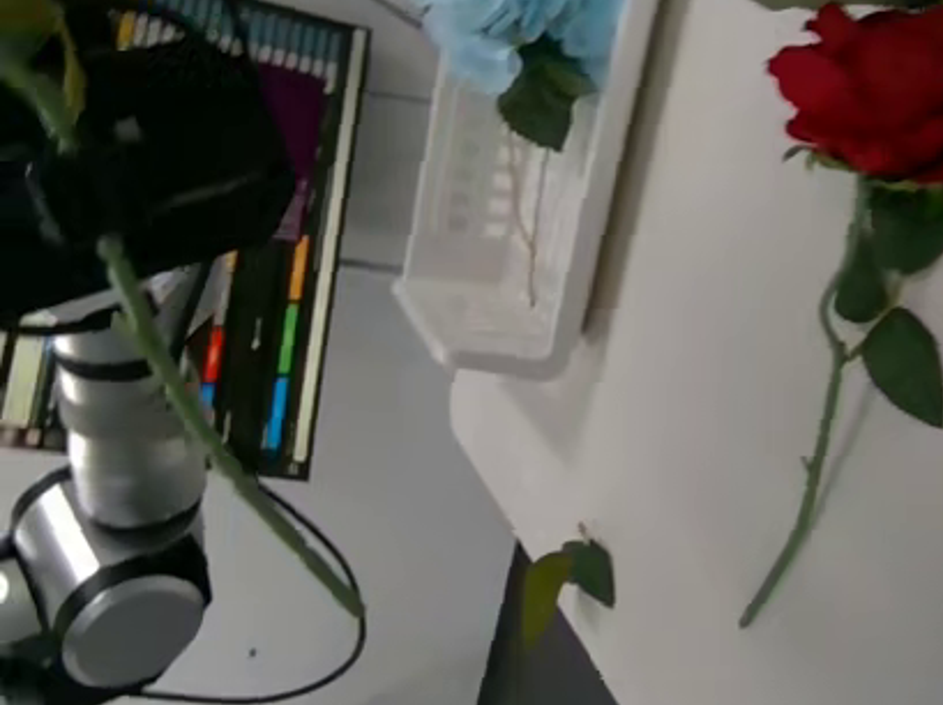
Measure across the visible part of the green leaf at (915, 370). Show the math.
Real size ≈ 2.9 cm
Opposite edges: (887, 398), (938, 348)
Size in pixels = √((938 - 887)² + (398 - 348)²) = 71 px
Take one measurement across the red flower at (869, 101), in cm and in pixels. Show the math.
Real size ≈ 5.9 cm
Opposite edges: (869, 17), (869, 173)
Size in pixels = 173 - 17 = 156 px
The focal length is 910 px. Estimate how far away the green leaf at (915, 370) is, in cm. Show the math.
Distance = focal length × real size / size in pixels = 910 × 2.9 / 71 = 37.2 cm
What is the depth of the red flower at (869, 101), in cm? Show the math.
Distance = focal length × real size / size in pixels = 910 × 5.9 / 156 = 34.4 cm
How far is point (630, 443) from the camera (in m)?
0.638
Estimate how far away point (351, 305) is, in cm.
247.1
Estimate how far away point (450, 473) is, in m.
2.755
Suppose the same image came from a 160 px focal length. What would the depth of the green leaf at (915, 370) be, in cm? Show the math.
Distance = focal length × real size / size in pixels = 160 × 2.9 / 71 = 6.5 cm
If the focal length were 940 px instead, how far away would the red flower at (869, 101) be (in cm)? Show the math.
Distance = focal length × real size / size in pixels = 940 × 5.9 / 156 = 35.6 cm
